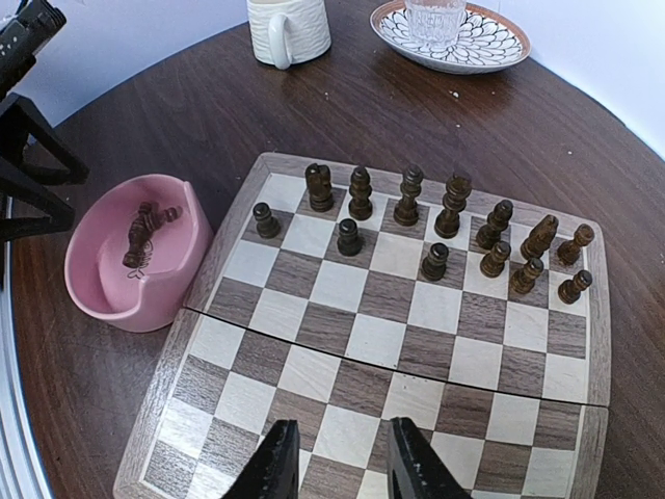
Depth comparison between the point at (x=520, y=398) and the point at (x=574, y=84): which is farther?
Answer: the point at (x=574, y=84)
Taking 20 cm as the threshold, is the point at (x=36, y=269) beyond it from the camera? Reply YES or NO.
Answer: YES
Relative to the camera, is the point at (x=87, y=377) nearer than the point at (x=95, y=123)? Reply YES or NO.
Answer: YES
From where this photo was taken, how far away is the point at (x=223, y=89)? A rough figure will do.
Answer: 38 cm
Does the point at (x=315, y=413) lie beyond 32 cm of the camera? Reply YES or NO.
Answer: NO
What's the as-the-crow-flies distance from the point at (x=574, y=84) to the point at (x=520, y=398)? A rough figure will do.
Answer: 42 cm
